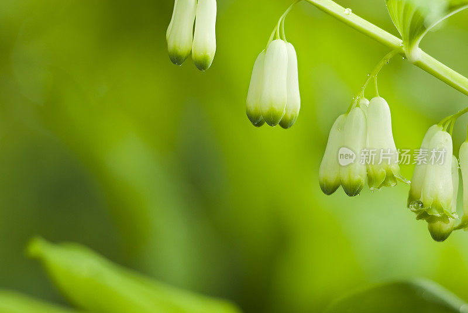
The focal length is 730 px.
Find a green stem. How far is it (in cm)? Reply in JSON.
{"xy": [373, 77], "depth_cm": 14.9}
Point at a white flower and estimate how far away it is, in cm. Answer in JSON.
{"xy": [381, 146], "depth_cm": 14.9}
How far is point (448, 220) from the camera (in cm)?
14.5
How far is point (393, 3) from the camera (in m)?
0.14
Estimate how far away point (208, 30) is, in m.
0.15
